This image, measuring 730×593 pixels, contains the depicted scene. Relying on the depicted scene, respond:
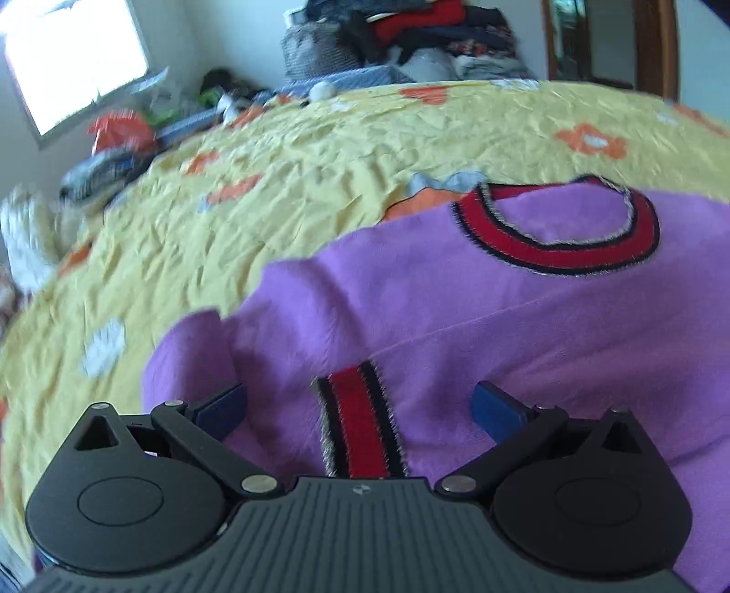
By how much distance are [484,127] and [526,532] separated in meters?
0.43

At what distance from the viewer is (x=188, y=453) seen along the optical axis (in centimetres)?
6.9

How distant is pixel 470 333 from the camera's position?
0.16 m

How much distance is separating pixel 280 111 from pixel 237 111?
170 mm

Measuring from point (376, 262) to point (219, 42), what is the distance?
3075 millimetres

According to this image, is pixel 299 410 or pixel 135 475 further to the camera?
pixel 299 410

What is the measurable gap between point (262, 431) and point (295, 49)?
1966mm

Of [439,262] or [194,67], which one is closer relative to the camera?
[439,262]

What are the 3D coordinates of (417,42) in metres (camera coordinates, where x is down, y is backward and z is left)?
(-1.455, -1.452, -0.314)

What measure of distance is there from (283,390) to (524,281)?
145mm

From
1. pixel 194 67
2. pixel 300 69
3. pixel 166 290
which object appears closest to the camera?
pixel 166 290

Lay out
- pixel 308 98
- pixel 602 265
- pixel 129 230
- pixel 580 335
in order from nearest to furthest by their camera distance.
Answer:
pixel 580 335 → pixel 602 265 → pixel 129 230 → pixel 308 98

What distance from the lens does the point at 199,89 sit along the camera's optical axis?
215.6 cm

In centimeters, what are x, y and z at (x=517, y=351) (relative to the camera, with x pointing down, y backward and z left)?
(2.2, -14.9, -7.5)

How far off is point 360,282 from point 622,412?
0.16 meters

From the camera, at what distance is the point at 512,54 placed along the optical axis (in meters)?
1.44

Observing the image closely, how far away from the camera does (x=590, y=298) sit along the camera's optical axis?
0.16 m

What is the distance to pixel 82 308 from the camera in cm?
29.1

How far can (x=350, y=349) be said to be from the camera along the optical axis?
0.17 meters

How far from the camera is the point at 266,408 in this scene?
0.529ft

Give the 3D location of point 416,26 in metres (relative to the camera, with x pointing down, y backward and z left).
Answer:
(-1.504, -1.356, -0.301)

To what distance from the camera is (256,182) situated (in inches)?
14.55

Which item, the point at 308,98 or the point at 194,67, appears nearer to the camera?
the point at 308,98
